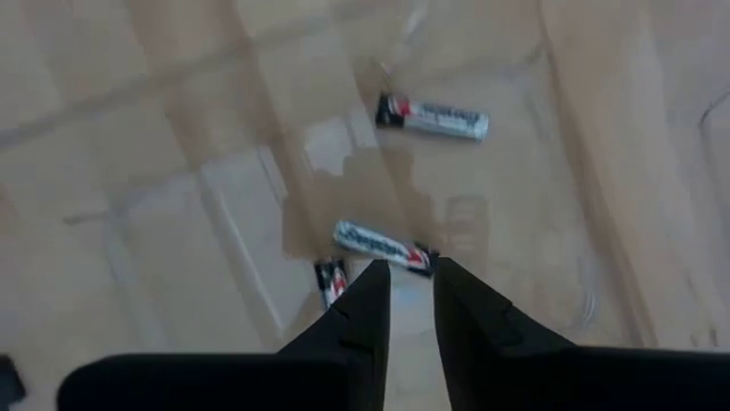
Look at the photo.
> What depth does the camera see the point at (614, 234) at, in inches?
Looks like 7.1 inches.
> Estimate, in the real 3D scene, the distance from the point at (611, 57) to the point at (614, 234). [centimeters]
8.4 centimeters or so.
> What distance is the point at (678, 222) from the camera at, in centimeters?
17.9 centimeters, roughly.
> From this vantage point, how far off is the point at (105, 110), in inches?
Its depth is about 7.1 inches.
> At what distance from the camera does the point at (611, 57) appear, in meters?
Somewhere near 0.173 meters.
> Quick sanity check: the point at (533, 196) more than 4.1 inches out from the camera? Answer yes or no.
Yes
